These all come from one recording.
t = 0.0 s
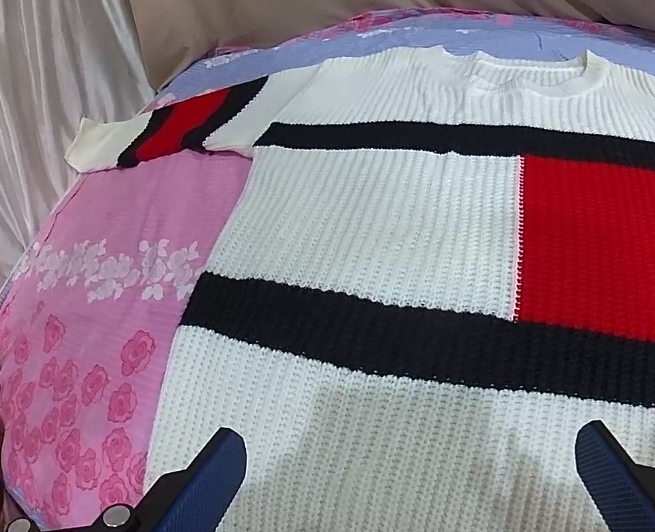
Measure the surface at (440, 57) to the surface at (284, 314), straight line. 0.347 m.
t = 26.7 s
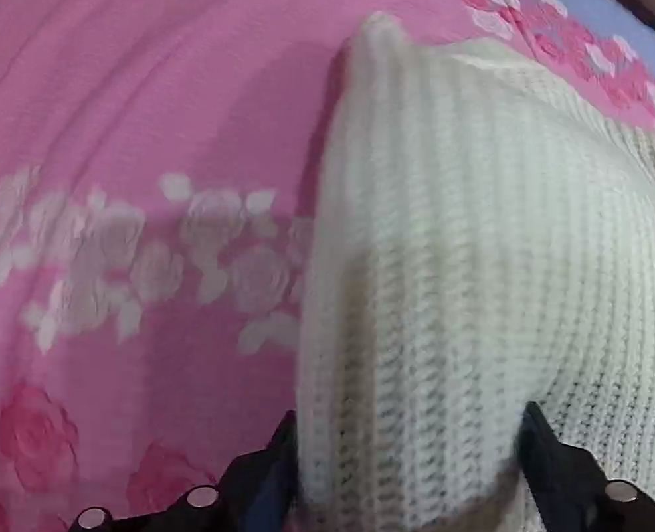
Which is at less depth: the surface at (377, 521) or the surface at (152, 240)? The surface at (377, 521).
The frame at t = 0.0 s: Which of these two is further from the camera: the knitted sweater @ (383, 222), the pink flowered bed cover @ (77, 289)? The pink flowered bed cover.
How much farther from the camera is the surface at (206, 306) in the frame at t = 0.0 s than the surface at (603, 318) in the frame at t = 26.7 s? 0.172 m.
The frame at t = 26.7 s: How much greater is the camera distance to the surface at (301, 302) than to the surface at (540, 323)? 0.048 m.
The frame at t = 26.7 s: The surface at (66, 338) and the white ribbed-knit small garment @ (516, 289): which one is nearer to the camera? The white ribbed-knit small garment @ (516, 289).
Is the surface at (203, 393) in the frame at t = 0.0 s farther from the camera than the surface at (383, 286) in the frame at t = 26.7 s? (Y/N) Y.
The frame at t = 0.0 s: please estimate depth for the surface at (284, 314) 0.248 m.
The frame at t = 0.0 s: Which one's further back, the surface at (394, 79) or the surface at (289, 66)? The surface at (289, 66).
